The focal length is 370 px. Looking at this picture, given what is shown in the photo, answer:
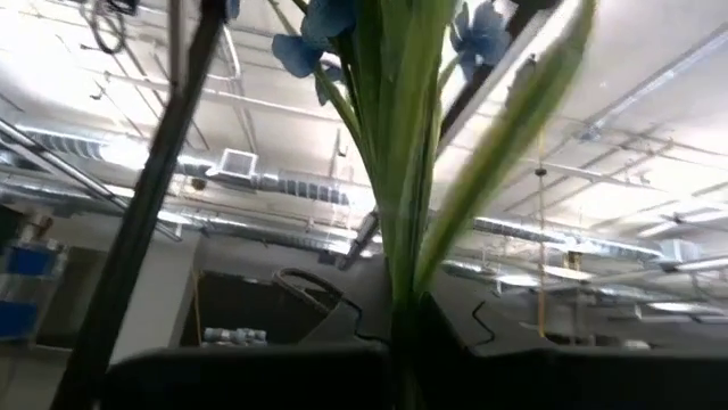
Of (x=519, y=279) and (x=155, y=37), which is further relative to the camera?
(x=519, y=279)

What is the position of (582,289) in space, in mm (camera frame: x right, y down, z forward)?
(2883, 1104, 4844)

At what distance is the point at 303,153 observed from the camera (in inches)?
152.85

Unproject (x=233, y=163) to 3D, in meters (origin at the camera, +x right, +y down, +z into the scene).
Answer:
(-1.419, -0.464, 3.933)

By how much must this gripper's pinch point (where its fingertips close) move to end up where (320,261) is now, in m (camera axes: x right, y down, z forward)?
(-0.630, 0.721, 4.871)

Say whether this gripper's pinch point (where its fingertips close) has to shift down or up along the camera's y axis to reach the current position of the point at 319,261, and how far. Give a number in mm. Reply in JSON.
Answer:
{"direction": "down", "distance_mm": 721}

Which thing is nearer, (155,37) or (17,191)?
(155,37)

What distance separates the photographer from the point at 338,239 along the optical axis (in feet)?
15.960

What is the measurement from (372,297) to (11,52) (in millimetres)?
4403

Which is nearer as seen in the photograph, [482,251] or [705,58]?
[705,58]

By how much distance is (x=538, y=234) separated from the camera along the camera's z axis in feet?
14.637

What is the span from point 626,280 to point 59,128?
6.669 m

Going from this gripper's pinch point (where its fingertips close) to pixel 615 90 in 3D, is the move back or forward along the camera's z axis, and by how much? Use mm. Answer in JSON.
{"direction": "forward", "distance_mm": 2552}

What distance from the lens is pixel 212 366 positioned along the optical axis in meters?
0.034

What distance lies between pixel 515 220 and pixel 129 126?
4.435 metres

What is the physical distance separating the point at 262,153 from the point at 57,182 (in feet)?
8.112

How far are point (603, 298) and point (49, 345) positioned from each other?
6583 millimetres

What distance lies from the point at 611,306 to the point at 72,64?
21.129ft

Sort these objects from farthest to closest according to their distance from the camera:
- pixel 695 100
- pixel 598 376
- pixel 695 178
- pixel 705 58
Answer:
pixel 695 178 → pixel 695 100 → pixel 705 58 → pixel 598 376

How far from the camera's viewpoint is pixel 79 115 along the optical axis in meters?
3.666

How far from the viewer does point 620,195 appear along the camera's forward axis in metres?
3.821

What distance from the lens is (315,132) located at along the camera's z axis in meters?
3.599

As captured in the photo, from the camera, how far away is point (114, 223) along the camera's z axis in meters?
4.540

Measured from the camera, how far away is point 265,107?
3.357 m

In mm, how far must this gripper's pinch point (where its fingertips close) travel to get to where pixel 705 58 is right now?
3188

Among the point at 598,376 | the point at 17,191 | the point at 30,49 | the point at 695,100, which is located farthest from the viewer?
the point at 17,191

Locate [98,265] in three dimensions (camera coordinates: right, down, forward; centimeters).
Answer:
(-324.6, 71.8, 441.0)
